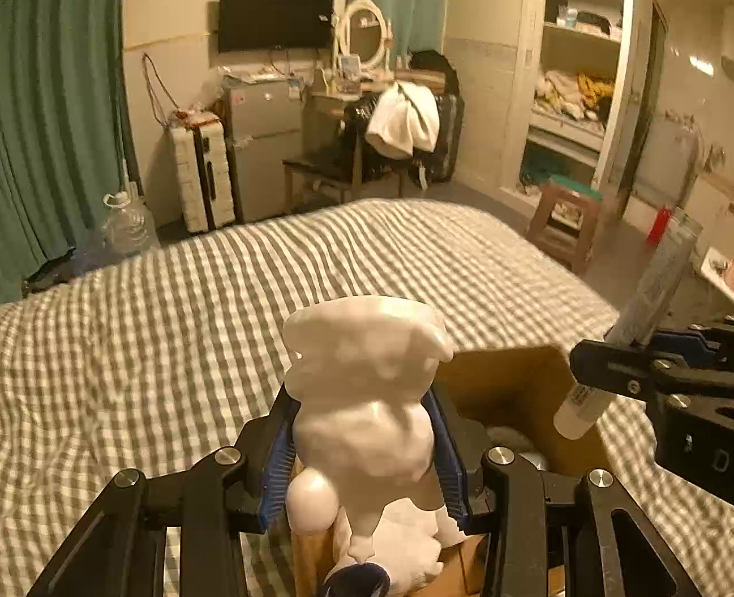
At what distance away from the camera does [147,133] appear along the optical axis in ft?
4.815

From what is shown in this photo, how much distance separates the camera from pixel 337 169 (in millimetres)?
1398

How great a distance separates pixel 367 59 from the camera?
190.3cm

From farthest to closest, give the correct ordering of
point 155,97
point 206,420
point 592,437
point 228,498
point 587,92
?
point 587,92, point 155,97, point 206,420, point 592,437, point 228,498

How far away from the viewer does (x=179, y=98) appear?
4.803 ft

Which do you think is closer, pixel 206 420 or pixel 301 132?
pixel 206 420

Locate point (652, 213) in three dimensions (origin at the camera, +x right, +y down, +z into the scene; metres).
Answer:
(2.479, -0.744, 2.186)

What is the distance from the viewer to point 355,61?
1.812m

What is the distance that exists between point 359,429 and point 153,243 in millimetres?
1621

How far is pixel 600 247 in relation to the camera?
6.531 ft

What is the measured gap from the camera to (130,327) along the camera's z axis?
322 mm

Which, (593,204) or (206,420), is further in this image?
(593,204)

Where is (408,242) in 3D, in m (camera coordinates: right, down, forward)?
(0.066, -0.088, 0.540)

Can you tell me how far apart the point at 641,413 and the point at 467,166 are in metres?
2.479

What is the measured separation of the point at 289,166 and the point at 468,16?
185.7 cm

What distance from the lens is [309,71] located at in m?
1.795

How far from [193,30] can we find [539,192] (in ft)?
7.975

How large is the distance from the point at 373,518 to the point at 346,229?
1.535ft

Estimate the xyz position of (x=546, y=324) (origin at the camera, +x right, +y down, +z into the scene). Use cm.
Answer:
(24.3, 3.5, 42.6)

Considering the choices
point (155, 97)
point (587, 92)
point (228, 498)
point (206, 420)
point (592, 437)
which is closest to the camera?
point (228, 498)

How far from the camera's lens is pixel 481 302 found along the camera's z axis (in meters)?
0.447

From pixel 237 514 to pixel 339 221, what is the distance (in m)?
0.505

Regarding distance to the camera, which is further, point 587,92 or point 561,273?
point 587,92
